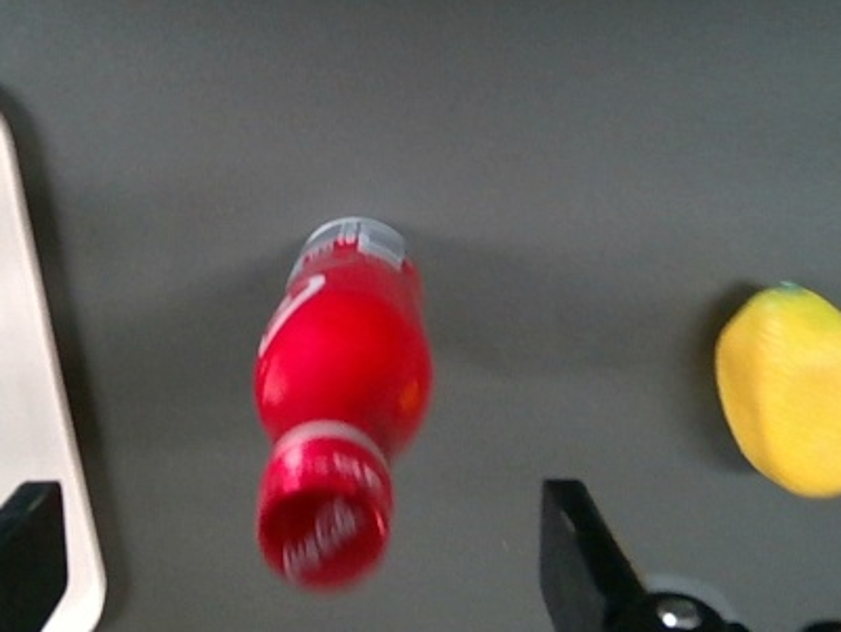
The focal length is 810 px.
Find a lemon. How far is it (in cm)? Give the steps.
Position in the image: (800, 393)
Opposite edges: (762, 290), (839, 494)
Apparent span = sqrt((839 - 762)**2 + (494 - 290)**2) = 218 px
Physical span ~ 7.8 cm
Depth = focal length * physical span / apparent span = 810 * 7.8 / 218 = 29.0 cm
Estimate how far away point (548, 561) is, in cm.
12.6
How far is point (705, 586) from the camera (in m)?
0.345
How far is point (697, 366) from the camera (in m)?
0.332
